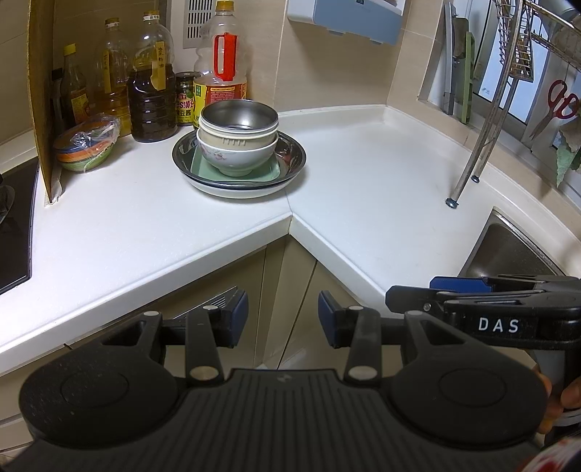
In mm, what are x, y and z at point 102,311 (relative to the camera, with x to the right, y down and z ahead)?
(-210, 93, 253)

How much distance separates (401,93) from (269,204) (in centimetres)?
64.9

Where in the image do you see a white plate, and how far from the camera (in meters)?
(239, 192), 0.366 meters

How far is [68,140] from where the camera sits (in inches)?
13.82

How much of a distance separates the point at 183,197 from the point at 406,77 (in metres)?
0.747

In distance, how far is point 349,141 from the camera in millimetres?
627

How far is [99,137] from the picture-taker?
0.387 meters

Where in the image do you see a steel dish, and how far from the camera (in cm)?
(294, 154), 44.0 cm

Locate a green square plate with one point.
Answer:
(269, 174)

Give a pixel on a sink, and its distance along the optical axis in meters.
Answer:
(508, 250), 0.513 meters

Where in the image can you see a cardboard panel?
(41, 97)

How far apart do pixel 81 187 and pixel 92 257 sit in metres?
0.186

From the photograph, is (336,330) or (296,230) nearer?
(336,330)

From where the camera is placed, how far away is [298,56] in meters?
0.476

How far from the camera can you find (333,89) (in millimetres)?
602

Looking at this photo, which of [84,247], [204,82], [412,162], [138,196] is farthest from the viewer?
[412,162]

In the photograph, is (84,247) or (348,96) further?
(348,96)

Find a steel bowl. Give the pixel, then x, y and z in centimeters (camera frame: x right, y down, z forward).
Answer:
[239, 117], at (-7.1, -17.8, 39.8)

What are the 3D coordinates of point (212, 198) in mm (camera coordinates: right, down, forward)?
(-108, -50, 399)

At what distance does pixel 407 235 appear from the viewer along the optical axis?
1.305ft

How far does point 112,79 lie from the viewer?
1.436 feet

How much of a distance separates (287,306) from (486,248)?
484 mm

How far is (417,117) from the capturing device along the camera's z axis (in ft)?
2.378
